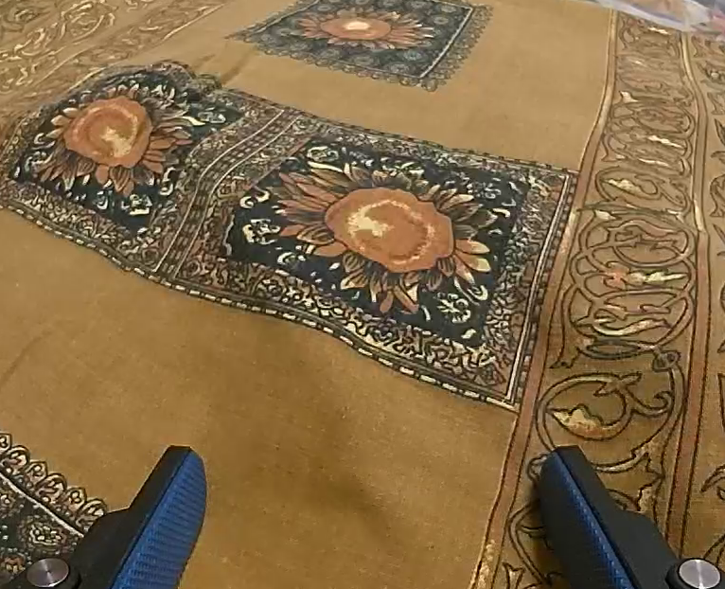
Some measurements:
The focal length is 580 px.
Locate the mustard-gold patterned cloth and estimate the distance from the camera (cm). x=348, y=207, 16.5 centimetres
Report the depth value at point x=235, y=354. ~13.4 centimetres
